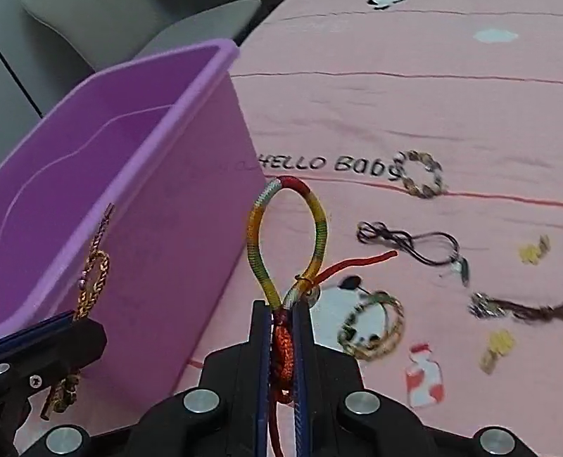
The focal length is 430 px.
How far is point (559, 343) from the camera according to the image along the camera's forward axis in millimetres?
277

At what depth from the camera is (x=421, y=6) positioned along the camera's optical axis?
745 millimetres

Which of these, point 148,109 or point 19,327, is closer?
point 19,327

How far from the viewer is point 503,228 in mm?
367

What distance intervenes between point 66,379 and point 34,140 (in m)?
0.391

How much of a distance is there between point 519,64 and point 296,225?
1.357ft

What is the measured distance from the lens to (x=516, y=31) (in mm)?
594

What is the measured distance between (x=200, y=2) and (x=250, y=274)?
5.398ft

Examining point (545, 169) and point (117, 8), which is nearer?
point (545, 169)

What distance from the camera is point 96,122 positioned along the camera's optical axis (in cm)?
51.1

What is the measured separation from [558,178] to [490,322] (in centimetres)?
18.6

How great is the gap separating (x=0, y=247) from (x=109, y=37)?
965 mm

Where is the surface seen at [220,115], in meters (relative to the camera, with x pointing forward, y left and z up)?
(0.394, 0.057, 0.106)

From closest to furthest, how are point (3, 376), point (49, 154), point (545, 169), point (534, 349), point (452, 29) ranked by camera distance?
point (3, 376), point (534, 349), point (545, 169), point (49, 154), point (452, 29)

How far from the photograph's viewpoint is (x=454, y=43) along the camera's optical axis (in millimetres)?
619

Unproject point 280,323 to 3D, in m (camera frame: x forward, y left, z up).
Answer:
(0.115, 0.000, -0.025)

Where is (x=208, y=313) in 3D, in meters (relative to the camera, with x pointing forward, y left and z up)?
(0.406, 0.070, -0.081)

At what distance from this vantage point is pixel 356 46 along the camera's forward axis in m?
0.698

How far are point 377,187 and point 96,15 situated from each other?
3.569ft

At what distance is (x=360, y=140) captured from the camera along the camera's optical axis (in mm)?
517

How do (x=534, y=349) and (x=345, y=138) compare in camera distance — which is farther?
(x=345, y=138)

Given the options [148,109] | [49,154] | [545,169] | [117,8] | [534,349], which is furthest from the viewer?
[117,8]

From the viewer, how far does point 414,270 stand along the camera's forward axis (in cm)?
37.3
